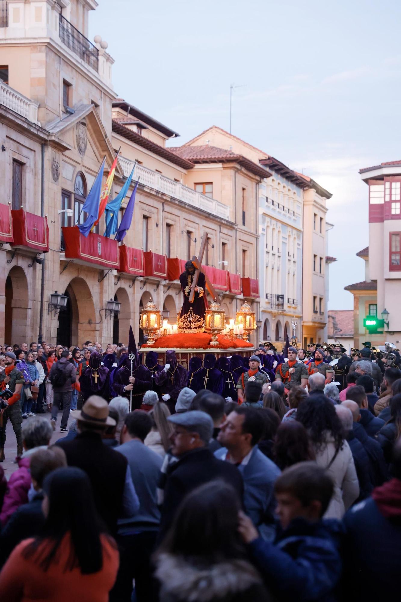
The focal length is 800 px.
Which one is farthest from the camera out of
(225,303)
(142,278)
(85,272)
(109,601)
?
(225,303)

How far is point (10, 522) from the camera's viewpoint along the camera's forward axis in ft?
13.7

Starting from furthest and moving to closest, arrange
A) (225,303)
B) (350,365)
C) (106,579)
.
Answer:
(225,303)
(350,365)
(106,579)

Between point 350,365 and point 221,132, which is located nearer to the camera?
point 350,365

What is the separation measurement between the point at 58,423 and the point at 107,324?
1252cm

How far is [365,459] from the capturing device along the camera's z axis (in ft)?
20.0

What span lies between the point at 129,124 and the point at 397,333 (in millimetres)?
20904

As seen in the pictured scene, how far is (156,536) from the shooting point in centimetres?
504

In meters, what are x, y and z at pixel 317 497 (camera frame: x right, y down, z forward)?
(0.51, 0.85, 3.48)

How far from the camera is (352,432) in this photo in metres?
6.25

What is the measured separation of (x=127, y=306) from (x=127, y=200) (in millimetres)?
4569

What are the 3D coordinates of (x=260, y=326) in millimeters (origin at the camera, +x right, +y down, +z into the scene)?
(3745, 1556, 49594)

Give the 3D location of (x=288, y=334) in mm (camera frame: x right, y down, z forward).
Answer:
(6260, 2404, 56875)

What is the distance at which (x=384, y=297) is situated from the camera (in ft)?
161

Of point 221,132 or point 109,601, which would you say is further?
point 221,132

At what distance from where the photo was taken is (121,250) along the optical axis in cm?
3155

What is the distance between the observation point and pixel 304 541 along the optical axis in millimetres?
3328

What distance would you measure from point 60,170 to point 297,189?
34.8 metres

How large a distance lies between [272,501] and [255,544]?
147cm

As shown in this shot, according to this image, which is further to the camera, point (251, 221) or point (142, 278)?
point (251, 221)

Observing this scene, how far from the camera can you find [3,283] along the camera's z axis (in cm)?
2339

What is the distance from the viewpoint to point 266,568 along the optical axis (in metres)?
3.12

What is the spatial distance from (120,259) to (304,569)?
28.7m
